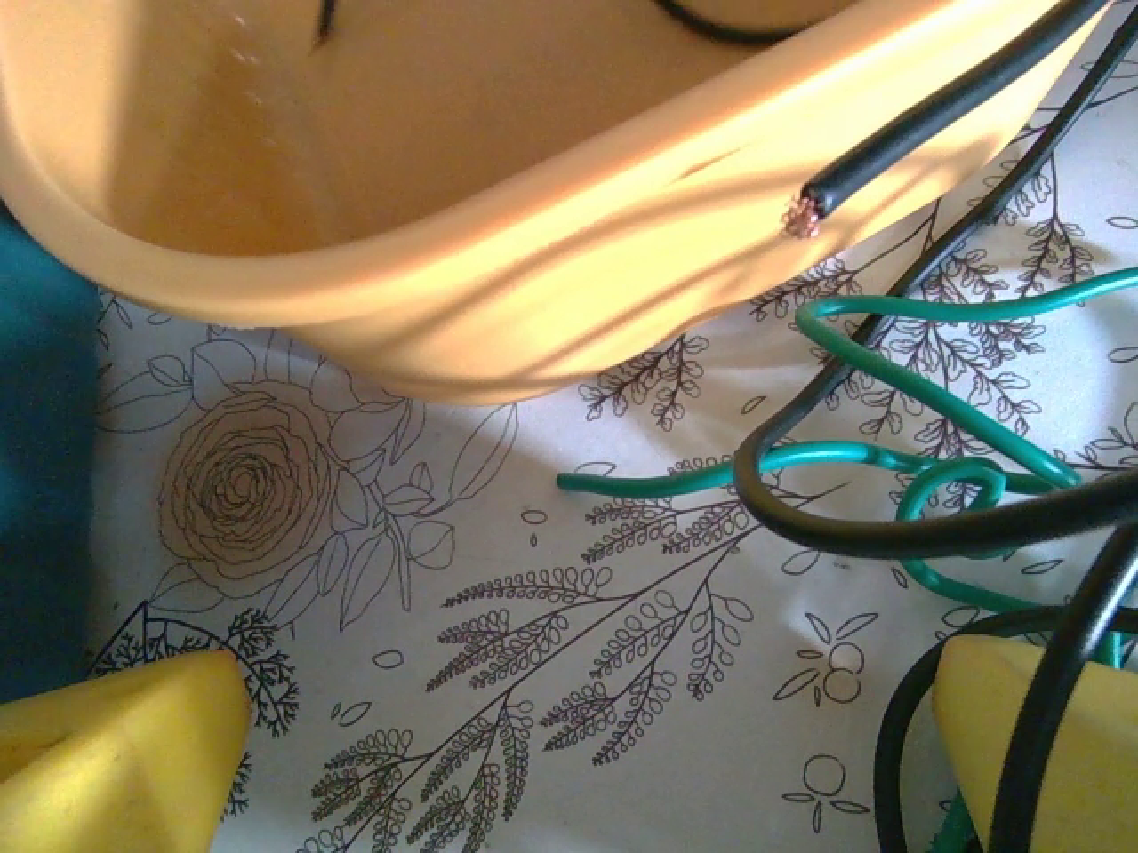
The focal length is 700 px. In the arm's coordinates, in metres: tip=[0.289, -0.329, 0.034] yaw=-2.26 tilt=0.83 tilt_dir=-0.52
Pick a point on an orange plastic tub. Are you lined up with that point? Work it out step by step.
Orange plastic tub: at (480, 196)
Where the gripper would land if lowered straight down: (607, 682)
Gap right in the picture ≈ 0.000 m
Gap up in the picture ≈ 0.039 m
Picture right, in the arm's axes = (cos(yaw), sin(yaw)) = (cos(-2.26), sin(-2.26)) = (-0.636, -0.772)
Picture up, in the arm's axes = (-sin(yaw), cos(yaw)) = (0.772, -0.636)
Move = gap right * picture right + gap up * picture up = 0.000 * (-0.636, -0.772) + 0.039 * (0.772, -0.636) = (0.030, -0.025) m
Goal = tip + move = (0.289, -0.329) + (0.030, -0.025) = (0.319, -0.354) m
Length of the move = sqrt(0.030^2 + (-0.025)^2) = 0.039 m
Lined up (within 0.02 m)? 0.039 >= 0.02, so no
